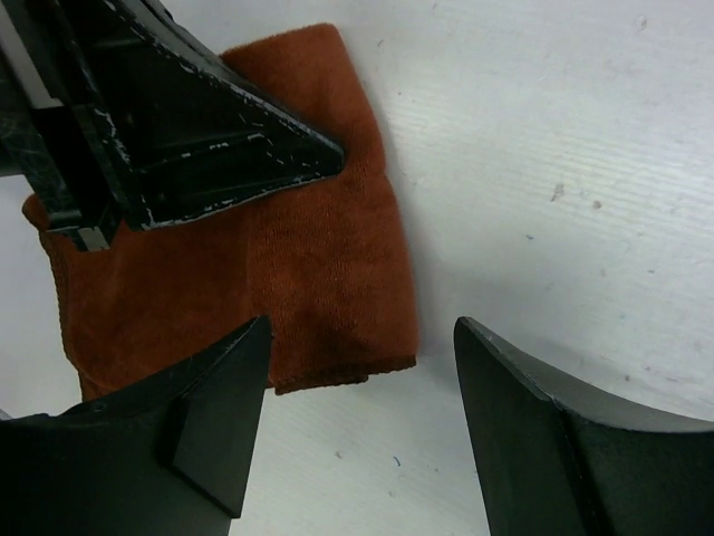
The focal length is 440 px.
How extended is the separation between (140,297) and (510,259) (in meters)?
0.197

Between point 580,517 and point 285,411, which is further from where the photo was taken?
point 285,411

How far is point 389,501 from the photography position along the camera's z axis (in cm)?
21.5

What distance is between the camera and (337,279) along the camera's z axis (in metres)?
0.186

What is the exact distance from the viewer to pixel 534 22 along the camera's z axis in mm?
171

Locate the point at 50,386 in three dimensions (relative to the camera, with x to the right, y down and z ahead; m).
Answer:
(-0.225, 0.080, 0.310)

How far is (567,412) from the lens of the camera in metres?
0.075

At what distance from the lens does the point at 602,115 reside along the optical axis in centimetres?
16.5

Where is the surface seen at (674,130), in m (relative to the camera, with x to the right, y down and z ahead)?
(0.112, -0.052, 0.157)

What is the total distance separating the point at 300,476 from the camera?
234 millimetres

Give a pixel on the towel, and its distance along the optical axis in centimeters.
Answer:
[325, 280], 18.7 centimeters

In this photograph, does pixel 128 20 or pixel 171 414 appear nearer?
pixel 171 414

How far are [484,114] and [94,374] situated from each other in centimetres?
25.4

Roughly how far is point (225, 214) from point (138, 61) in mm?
93

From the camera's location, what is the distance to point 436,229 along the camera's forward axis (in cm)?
19.4

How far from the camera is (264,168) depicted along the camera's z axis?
17.4cm

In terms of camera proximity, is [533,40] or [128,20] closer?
[128,20]
